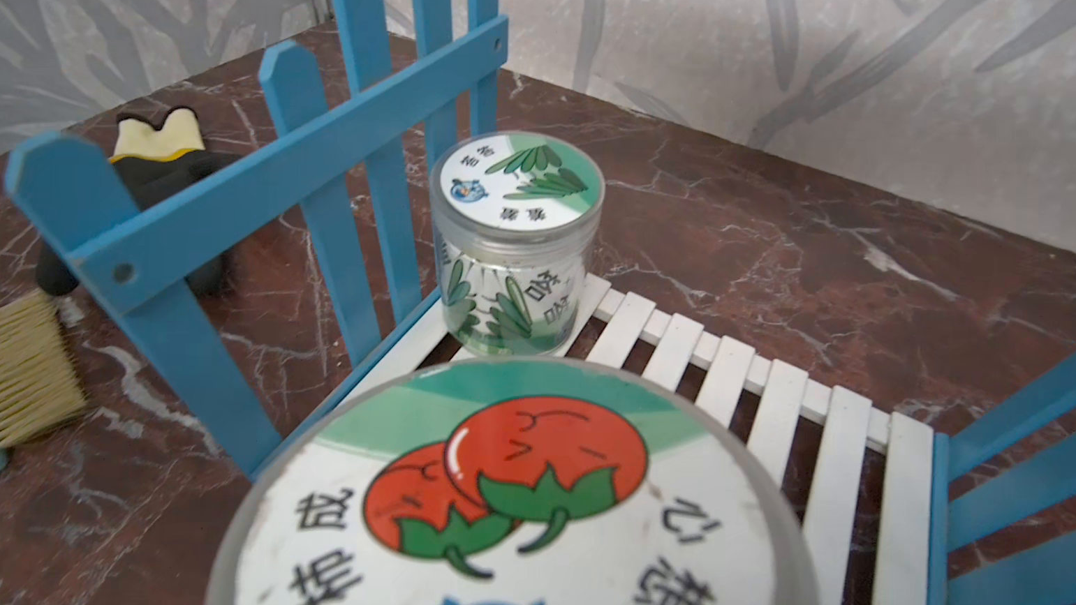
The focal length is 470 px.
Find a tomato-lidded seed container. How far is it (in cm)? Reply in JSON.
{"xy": [512, 566], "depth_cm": 6.4}
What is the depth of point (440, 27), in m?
0.207
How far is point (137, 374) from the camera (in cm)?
27.6
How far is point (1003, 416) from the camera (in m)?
0.215
